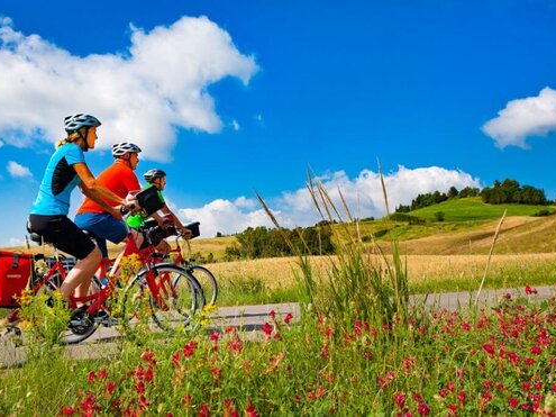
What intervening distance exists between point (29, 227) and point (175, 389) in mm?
3408

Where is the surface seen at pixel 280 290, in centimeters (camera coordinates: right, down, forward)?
(4, 169, 1190)

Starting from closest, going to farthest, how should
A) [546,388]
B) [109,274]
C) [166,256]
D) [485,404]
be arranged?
[485,404] → [546,388] → [109,274] → [166,256]

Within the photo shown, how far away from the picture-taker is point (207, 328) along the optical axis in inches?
287

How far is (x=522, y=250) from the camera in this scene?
48653 mm

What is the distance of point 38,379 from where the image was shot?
377cm

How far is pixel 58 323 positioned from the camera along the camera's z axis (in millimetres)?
4158

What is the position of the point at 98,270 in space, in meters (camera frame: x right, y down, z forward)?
(-2.18, 0.75, 6.89)

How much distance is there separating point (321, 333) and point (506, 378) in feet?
4.23

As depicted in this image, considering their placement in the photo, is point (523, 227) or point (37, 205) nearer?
point (37, 205)

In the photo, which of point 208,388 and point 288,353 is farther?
point 288,353

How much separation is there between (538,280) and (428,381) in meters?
11.9

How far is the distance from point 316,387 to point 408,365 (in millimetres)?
710

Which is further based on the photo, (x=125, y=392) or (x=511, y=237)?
(x=511, y=237)

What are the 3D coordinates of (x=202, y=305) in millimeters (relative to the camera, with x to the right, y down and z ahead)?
(-957, 1228, 7300)

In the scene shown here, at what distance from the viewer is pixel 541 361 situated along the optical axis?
163 inches

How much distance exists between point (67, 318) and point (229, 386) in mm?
1596

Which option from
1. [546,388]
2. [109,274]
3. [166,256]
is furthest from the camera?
[166,256]

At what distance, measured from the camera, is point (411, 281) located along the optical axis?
14.0m

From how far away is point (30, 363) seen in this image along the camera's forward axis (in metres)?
3.99

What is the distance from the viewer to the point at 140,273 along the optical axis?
22.9ft

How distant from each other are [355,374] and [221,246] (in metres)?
49.8

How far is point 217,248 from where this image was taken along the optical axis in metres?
50.0
